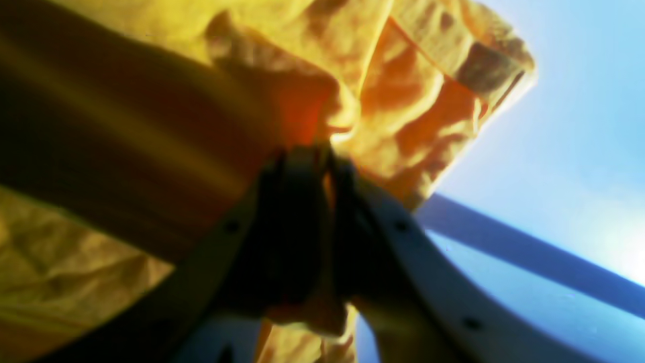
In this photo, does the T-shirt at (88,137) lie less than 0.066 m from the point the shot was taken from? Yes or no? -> No.
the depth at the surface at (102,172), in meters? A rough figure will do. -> 0.14 m.
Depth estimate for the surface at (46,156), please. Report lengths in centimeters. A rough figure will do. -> 14 cm.
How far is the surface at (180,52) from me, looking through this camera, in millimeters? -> 133 mm.
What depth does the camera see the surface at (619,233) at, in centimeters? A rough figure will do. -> 21 cm.
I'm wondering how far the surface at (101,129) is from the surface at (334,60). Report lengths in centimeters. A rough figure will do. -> 9 cm.
